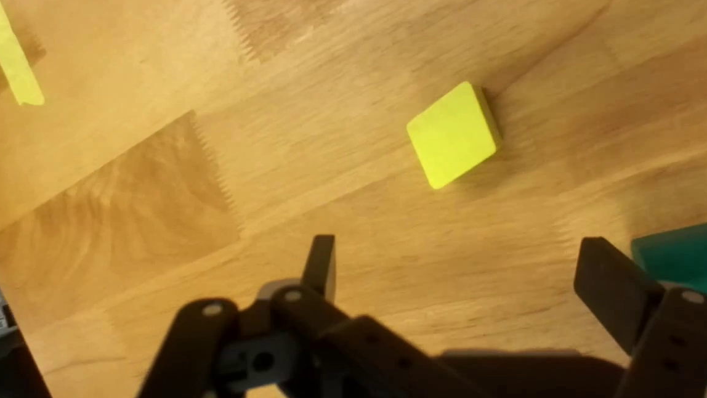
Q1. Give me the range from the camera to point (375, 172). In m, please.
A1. 0.219 meters

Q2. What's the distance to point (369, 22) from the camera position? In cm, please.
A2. 20.7 centimeters

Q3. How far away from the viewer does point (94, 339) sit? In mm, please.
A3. 323 millimeters

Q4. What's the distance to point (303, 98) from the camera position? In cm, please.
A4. 22.7 centimeters

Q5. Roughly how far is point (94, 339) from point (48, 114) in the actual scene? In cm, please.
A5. 15.6 centimeters

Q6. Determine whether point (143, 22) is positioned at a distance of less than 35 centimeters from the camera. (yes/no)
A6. yes

